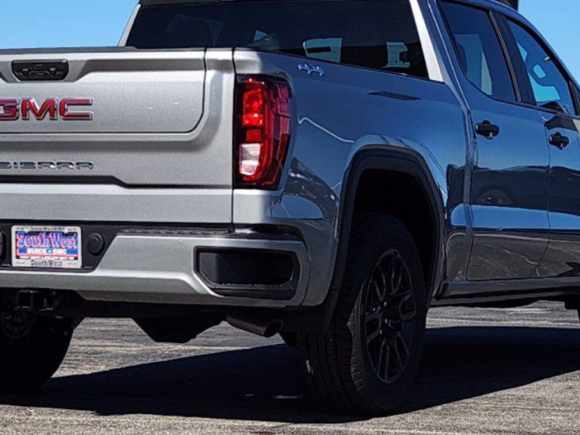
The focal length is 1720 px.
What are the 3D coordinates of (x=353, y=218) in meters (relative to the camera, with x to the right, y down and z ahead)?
(0.29, 0.00, 7.93)

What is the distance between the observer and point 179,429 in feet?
24.6

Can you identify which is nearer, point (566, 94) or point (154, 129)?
point (154, 129)

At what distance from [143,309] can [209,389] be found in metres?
1.56

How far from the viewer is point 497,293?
9326 mm

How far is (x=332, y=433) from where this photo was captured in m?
7.56

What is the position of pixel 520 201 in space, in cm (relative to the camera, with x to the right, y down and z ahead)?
(127, -9, 954)

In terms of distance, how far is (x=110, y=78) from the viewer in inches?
287

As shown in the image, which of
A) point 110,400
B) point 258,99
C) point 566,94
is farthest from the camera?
point 566,94

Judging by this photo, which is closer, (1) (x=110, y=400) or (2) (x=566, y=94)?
(1) (x=110, y=400)

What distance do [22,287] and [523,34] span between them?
4.11m

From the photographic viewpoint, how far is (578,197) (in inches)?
410

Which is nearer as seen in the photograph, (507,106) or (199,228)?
(199,228)

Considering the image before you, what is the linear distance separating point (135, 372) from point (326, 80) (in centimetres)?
293

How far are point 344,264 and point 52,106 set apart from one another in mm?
1451

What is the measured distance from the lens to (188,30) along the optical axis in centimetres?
953

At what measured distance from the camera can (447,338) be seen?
12.9 meters

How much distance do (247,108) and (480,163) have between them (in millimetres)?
2254

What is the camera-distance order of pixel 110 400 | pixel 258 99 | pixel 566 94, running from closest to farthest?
pixel 258 99 → pixel 110 400 → pixel 566 94

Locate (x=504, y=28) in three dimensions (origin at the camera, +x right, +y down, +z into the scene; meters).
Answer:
(1.25, -1.10, 10.03)

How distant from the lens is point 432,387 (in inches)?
369

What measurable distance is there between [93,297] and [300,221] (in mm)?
969

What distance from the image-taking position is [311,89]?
7.36 m
